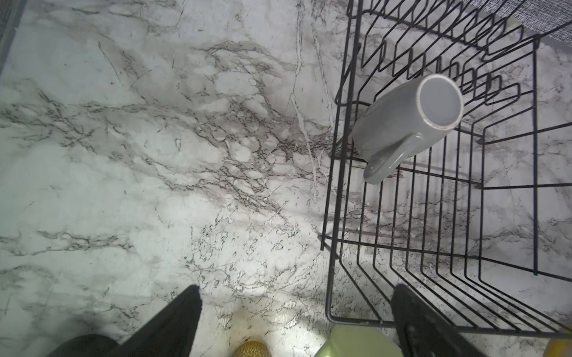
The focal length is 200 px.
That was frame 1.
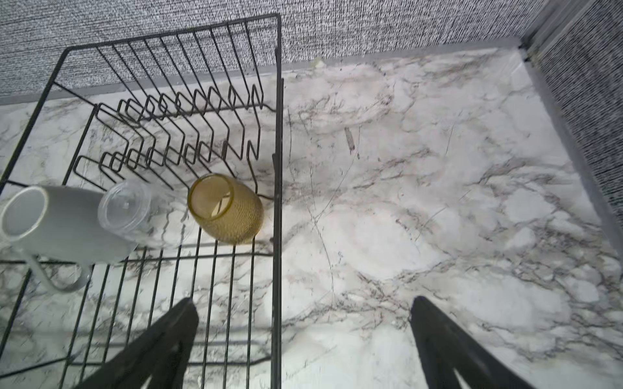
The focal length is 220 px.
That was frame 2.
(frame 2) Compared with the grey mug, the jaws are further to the right in the image.
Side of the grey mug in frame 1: right.
